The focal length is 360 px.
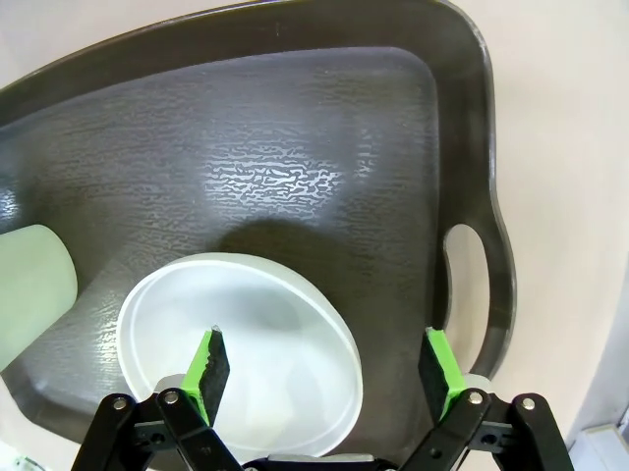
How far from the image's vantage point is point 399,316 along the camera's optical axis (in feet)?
0.612

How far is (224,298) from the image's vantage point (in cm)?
16.3

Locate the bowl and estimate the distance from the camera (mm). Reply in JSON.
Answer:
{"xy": [247, 339], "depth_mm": 169}

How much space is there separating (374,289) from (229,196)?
0.290 feet

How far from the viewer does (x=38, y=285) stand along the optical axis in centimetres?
16.1

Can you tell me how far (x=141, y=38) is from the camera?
13.4 centimetres

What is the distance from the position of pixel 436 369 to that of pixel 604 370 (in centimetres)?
19.2

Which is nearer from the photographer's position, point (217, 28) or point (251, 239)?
point (217, 28)

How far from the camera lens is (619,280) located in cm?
16.9

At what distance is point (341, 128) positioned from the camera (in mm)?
161

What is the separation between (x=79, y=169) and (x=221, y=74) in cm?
10.6

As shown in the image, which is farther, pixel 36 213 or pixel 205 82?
pixel 36 213

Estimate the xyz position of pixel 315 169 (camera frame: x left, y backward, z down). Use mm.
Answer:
(2, -168, -35)

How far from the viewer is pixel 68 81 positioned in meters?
0.153

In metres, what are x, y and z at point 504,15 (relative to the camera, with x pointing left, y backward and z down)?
(-0.093, -0.136, -0.114)

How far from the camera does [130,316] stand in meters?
0.147

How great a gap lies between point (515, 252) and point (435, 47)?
0.368 ft

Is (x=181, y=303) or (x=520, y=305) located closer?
(x=181, y=303)
